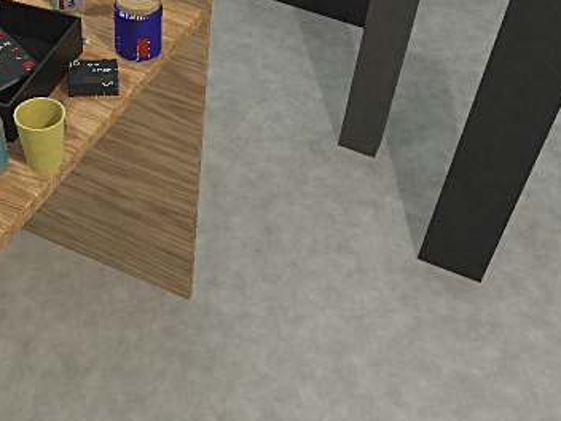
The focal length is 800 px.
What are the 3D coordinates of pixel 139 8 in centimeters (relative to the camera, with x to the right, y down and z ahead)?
(-24.0, -34.3, 132.8)

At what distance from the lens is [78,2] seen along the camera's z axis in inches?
58.30

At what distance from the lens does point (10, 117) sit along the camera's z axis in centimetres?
120.2

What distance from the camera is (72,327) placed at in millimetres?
2138

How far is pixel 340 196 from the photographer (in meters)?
2.575

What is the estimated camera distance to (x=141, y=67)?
1.403 meters

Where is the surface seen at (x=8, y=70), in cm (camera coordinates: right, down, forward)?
(-45.5, -23.2, 130.6)

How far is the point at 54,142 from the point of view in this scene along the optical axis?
1.164m

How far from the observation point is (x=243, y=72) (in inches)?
115.97

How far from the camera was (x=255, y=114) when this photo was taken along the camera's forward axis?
9.175ft

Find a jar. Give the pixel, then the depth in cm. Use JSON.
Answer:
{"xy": [137, 23], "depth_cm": 134.4}
